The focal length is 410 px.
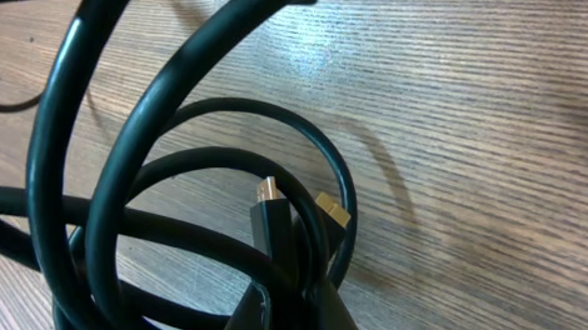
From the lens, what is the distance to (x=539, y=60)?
137 millimetres

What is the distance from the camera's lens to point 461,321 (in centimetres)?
15.0

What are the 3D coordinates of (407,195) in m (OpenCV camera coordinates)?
(0.045, 0.012, 0.162)

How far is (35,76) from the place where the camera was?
0.349 metres

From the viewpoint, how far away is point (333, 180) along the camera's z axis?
181 millimetres

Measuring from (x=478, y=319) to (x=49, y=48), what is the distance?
1.197 ft

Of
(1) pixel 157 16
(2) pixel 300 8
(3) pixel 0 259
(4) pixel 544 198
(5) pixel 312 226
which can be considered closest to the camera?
(5) pixel 312 226

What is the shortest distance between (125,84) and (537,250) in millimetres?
252

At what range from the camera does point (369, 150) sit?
172 mm

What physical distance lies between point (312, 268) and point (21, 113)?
0.366 m

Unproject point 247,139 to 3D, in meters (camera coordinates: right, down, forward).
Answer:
(-0.024, -0.013, 0.210)

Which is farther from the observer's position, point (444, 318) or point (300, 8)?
point (300, 8)

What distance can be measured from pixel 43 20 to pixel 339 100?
30.4 cm

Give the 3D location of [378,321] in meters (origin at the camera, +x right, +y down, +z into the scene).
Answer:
(0.035, 0.064, 0.168)

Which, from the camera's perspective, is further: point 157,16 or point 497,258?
point 157,16

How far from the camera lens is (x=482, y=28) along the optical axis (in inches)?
5.80

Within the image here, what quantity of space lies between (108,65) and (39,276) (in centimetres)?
18.5

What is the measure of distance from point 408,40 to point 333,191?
0.071 m

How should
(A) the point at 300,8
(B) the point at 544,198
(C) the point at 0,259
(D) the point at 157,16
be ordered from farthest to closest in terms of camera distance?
(C) the point at 0,259 → (D) the point at 157,16 → (A) the point at 300,8 → (B) the point at 544,198

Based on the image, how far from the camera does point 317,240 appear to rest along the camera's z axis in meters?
0.104

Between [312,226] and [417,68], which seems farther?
[417,68]

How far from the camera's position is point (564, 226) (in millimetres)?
133

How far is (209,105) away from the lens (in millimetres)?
191
